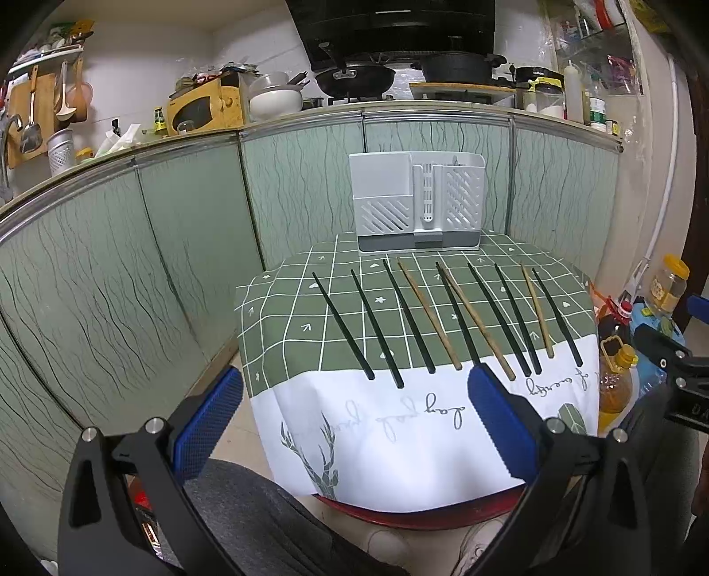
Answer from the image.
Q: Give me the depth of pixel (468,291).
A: 380 mm
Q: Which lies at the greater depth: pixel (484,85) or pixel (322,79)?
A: pixel (322,79)
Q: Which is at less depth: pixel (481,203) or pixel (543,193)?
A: pixel (481,203)
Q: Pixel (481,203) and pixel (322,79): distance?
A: 845 mm
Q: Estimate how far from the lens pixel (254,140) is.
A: 801 mm
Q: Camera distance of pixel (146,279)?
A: 536 mm
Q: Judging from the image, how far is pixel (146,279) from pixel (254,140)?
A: 592 mm
